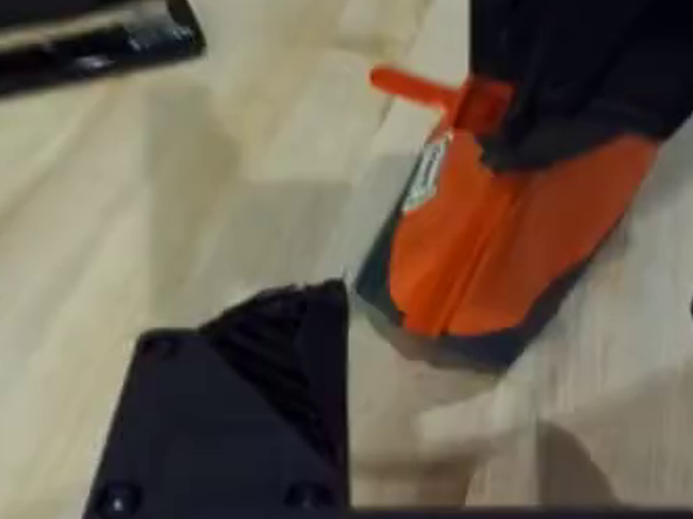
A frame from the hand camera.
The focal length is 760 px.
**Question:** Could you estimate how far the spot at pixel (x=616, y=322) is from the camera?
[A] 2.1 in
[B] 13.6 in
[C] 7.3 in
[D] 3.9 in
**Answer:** B

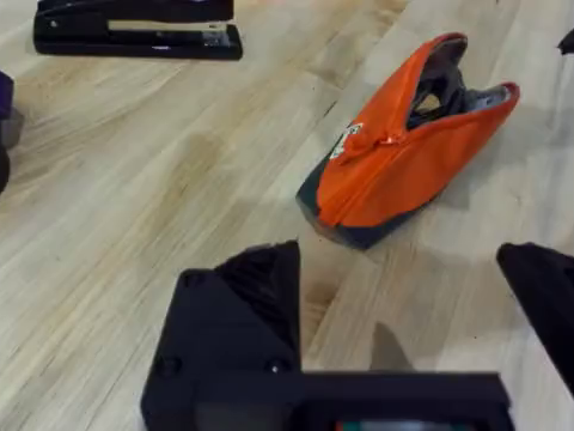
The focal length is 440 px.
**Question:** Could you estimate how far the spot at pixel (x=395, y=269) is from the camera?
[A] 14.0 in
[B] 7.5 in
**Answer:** A

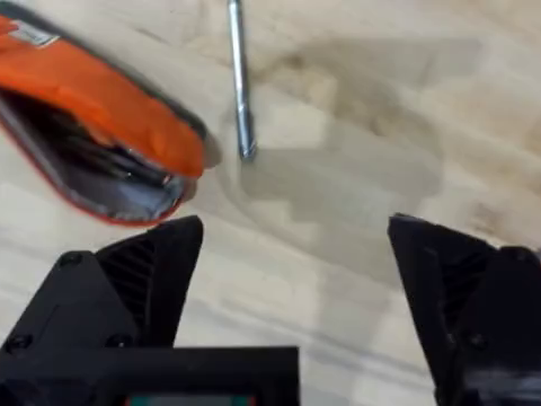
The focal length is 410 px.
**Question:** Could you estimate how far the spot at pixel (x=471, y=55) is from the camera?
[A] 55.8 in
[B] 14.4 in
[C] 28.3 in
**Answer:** B

